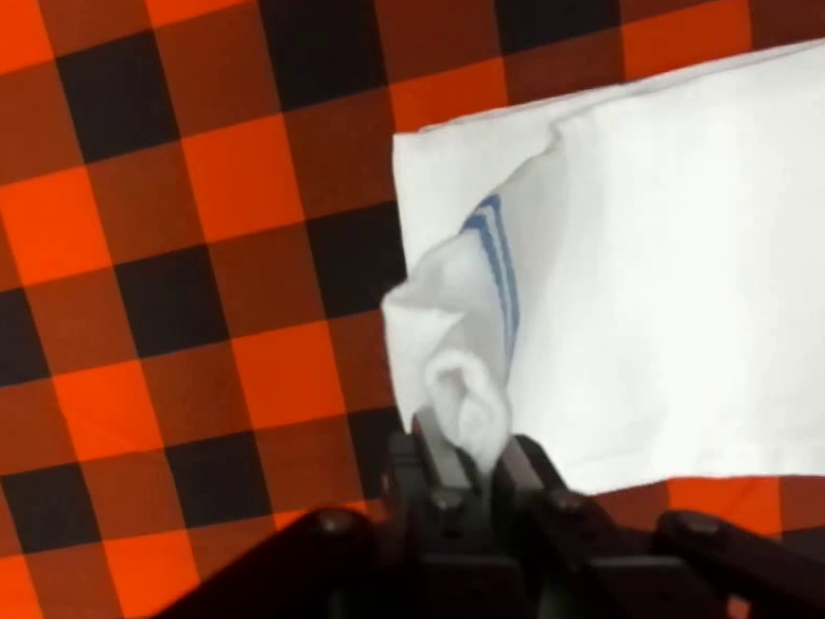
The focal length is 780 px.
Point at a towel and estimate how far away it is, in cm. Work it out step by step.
Pixel: (672, 307)
Opposite edges: (664, 75), (685, 475)
Apparent size = √((685 − 664)² + (475 − 75)²) = 401 px
True size ≈ 14.7 cm
Distance = focal length × true size / apparent size = 780 × 14.7 / 401 = 28.6 cm
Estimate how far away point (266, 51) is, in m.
0.29
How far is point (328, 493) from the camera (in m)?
0.34
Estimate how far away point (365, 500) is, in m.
0.34
